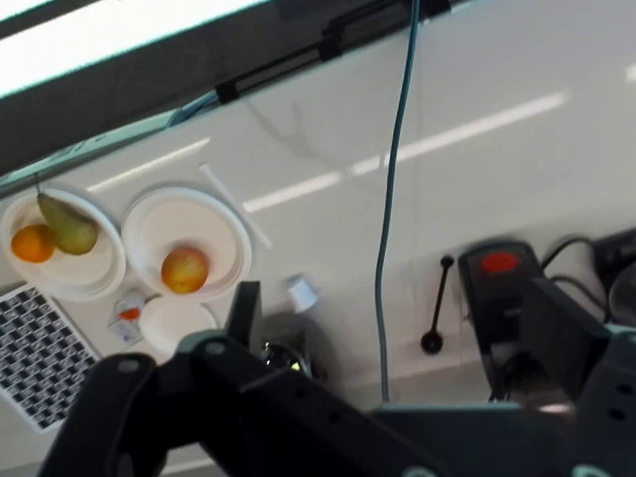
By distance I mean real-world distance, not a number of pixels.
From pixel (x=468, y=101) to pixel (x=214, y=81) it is 101.3 cm.
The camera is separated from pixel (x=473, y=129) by 70.0 cm.
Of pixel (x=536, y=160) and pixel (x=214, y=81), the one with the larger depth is pixel (x=214, y=81).
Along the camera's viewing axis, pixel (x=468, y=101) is 68.3 cm out.
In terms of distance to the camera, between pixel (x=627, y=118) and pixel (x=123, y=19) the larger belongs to pixel (x=123, y=19).
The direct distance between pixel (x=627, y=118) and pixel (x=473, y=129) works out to 20.2 cm.
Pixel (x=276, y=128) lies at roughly 72.2 cm from the camera.
